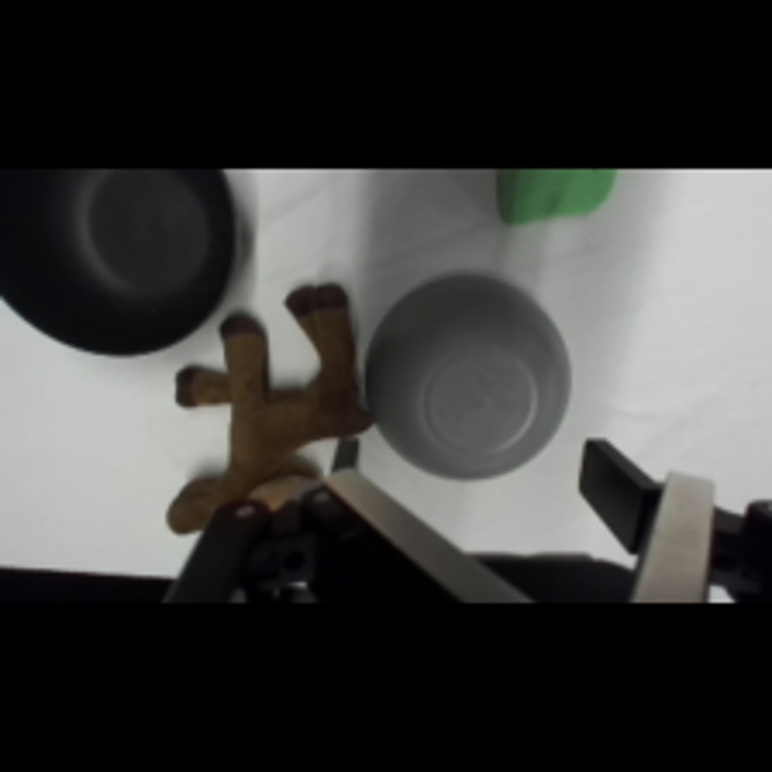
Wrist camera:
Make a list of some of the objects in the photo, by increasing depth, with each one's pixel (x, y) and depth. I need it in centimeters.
1. gray bowl: [466, 377], 30.2 cm
2. green block: [525, 194], 30.8 cm
3. brown stuffed animal: [267, 429], 32.4 cm
4. black pan: [98, 260], 33.0 cm

